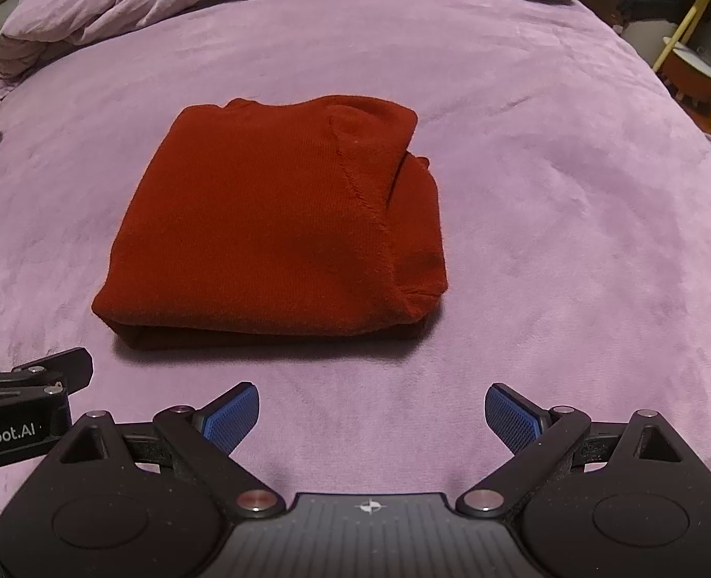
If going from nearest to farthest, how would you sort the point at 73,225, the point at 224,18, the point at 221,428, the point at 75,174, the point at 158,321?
the point at 221,428 → the point at 158,321 → the point at 73,225 → the point at 75,174 → the point at 224,18

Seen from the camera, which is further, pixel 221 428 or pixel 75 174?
pixel 75 174

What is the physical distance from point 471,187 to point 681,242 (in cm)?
21.4

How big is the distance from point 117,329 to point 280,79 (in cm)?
35.6

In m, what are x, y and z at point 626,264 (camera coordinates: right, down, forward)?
(0.215, -0.021, 0.252)

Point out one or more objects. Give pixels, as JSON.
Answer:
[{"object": "yellow-legged side table", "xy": [697, 63]}]

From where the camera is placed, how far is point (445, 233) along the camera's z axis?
10.51 inches

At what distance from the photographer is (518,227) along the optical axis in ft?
0.89

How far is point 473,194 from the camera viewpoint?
29.0 cm

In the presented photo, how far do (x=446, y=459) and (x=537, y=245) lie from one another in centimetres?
16.8

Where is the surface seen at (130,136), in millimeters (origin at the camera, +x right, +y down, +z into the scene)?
(-277, -187, 389)

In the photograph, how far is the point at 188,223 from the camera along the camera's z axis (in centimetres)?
21.7

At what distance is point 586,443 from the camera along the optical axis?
0.08 meters

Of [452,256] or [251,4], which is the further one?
[251,4]

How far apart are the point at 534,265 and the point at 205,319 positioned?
216 millimetres

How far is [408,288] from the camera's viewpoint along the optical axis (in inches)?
7.84

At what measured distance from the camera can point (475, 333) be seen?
0.727 ft

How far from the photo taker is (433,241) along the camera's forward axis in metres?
0.22
